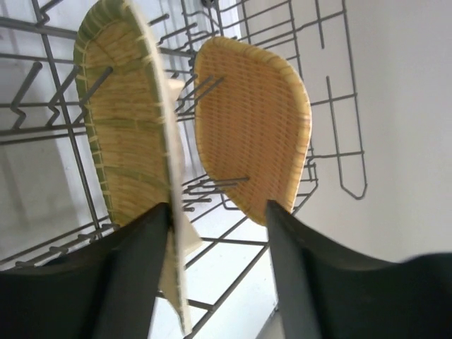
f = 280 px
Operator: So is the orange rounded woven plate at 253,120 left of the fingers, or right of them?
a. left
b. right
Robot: b.
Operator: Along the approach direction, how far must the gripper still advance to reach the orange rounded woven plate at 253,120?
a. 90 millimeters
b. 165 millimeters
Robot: b.
